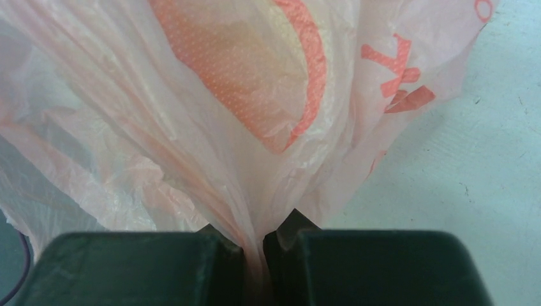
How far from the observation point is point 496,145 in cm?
16.9

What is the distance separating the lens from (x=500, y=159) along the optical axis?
168 millimetres

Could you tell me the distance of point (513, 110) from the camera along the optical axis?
0.546 feet

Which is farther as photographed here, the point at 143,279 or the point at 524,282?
the point at 524,282

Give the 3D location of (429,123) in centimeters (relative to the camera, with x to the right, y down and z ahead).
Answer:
(11.0, -2.0, 18.8)

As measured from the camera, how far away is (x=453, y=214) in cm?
17.8

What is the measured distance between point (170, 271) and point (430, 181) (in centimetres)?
19.5

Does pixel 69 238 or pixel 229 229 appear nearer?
pixel 69 238

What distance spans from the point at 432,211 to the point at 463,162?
37 millimetres

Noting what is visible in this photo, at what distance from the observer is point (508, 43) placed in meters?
0.169

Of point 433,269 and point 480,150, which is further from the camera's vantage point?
point 480,150

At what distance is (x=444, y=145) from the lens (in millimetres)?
182

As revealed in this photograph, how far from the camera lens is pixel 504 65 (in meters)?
0.169

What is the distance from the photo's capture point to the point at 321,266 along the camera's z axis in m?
0.036

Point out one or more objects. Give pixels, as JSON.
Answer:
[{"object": "plastic bag", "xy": [211, 115]}]

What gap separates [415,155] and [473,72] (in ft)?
0.208

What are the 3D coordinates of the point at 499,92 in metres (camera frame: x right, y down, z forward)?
(0.144, -0.038, 0.170)

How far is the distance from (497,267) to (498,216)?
3.1cm
